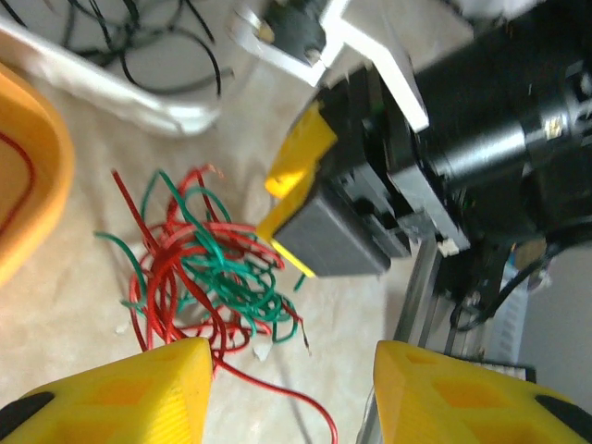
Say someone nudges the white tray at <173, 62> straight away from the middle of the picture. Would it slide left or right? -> Left
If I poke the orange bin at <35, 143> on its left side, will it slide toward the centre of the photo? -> Yes
